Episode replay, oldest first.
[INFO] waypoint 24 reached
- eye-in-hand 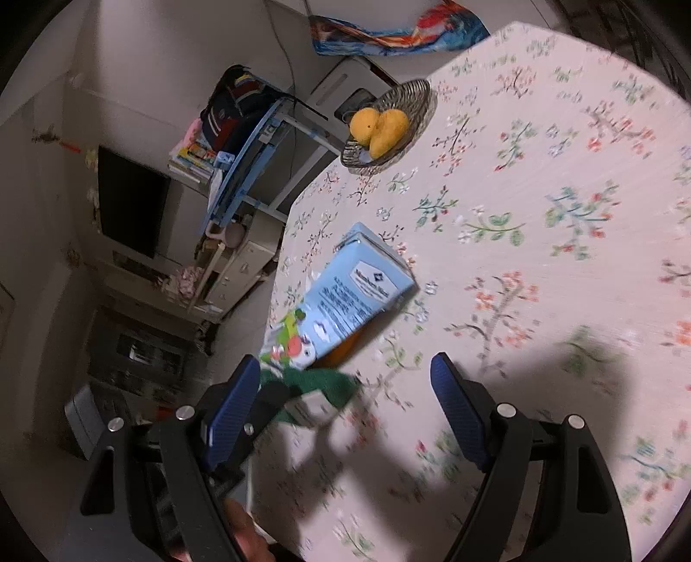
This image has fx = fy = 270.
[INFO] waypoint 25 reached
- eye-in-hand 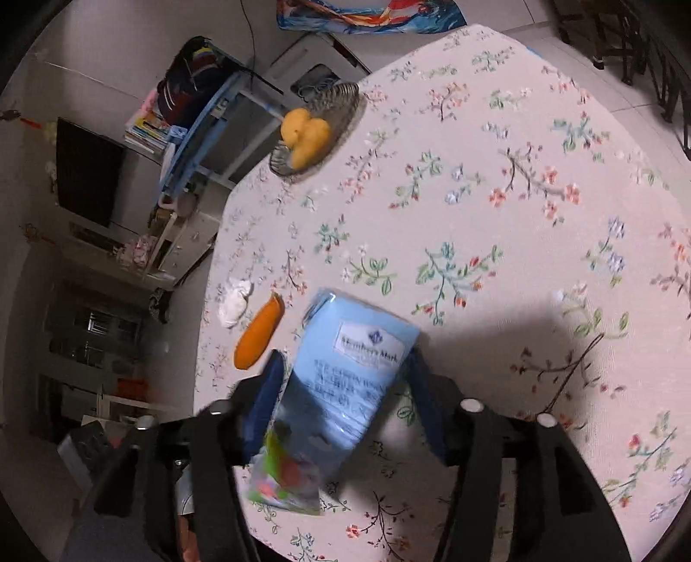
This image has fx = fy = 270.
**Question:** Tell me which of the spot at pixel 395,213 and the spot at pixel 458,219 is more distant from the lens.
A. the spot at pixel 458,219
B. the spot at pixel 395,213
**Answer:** B

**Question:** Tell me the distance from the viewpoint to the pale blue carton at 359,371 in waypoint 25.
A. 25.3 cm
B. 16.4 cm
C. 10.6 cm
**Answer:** C

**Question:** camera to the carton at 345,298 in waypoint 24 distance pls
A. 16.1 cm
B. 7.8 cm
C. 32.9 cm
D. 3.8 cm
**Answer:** A

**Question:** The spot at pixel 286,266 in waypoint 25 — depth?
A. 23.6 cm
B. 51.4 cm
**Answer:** A

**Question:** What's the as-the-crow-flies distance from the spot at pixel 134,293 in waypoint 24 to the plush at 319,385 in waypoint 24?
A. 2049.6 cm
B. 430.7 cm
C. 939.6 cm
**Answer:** B

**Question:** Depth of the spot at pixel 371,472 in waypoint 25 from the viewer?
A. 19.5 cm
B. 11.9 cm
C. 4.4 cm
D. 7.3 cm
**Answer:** B

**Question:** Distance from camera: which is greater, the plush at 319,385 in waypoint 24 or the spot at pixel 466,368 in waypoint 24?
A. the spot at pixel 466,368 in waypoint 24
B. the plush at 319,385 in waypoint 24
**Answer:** B

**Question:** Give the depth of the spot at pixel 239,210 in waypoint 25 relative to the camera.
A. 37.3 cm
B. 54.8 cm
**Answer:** A

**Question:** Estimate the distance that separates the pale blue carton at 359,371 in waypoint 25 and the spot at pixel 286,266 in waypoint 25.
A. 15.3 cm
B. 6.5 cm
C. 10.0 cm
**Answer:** A

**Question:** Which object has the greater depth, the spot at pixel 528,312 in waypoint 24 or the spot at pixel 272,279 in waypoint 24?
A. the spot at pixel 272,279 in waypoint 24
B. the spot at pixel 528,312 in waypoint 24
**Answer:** A

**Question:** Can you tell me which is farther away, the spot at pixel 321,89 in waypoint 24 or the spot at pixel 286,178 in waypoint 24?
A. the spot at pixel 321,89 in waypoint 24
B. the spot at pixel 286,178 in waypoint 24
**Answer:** B

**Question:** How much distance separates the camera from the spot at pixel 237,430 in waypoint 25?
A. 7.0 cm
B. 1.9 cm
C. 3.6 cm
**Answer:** A

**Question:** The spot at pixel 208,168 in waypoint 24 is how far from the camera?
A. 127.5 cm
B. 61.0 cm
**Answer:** A

